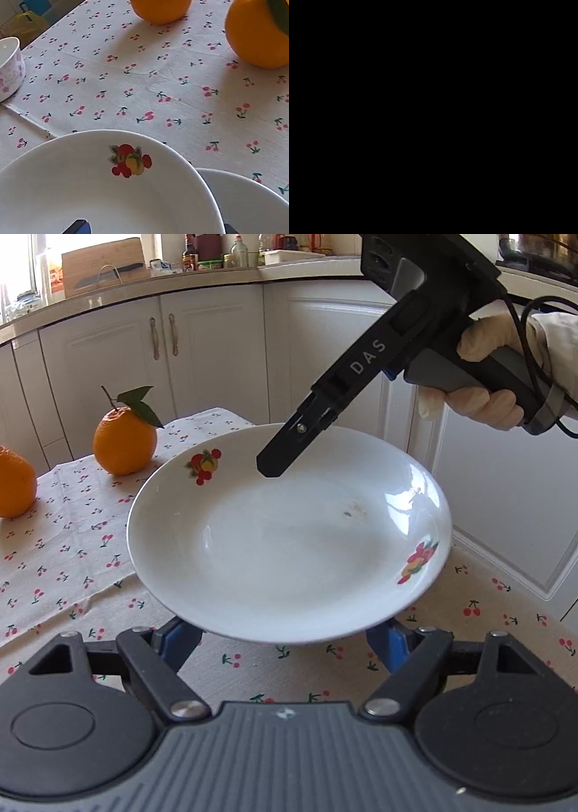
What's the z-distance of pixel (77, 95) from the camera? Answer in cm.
38.8 centimeters
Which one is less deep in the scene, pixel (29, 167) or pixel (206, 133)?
pixel (29, 167)
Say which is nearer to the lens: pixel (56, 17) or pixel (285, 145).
pixel (285, 145)
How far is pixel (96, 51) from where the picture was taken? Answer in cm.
44.4 centimeters
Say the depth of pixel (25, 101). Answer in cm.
42.2 centimeters
